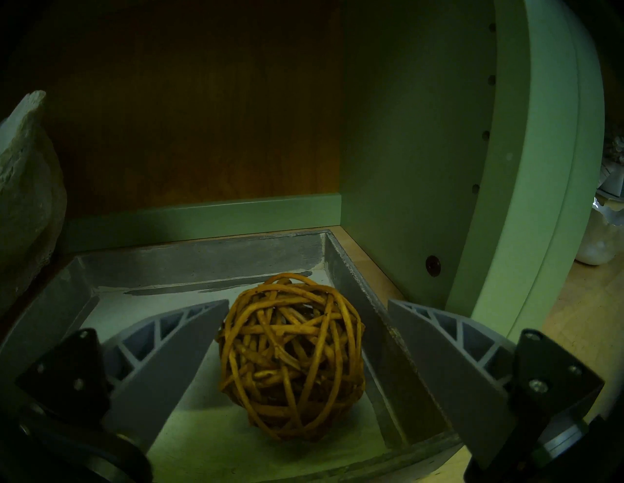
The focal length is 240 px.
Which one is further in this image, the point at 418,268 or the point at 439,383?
the point at 418,268

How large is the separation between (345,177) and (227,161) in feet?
0.568

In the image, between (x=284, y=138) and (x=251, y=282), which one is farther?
(x=284, y=138)

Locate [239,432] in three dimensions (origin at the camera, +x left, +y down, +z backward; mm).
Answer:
(39, 110, -120)

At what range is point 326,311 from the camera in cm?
10.7

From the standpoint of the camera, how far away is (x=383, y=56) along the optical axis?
0.208 metres

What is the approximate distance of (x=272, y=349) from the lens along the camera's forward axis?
96mm

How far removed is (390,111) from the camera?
0.217 m

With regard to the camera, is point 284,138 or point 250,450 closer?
point 250,450

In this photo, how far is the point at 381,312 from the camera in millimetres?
145

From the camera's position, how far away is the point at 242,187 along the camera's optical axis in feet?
1.161

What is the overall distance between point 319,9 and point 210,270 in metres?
0.362

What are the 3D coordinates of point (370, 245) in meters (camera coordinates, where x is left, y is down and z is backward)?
(-0.078, 0.007, -0.296)

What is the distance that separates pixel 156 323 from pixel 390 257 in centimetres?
22.7

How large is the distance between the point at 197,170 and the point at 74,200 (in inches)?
7.93

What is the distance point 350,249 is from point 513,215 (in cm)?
24.0

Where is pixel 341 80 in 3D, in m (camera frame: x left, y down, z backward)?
(-0.048, -0.224, -0.314)

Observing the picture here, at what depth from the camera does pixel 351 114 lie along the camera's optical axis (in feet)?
0.990

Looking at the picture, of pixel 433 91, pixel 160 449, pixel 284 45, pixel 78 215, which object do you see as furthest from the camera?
pixel 78 215

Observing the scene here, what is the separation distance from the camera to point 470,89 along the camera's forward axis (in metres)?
0.125

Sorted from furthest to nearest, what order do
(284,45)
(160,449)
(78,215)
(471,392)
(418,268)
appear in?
(78,215), (284,45), (418,268), (160,449), (471,392)

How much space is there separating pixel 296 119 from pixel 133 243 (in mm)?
306

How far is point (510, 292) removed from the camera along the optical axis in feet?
0.374
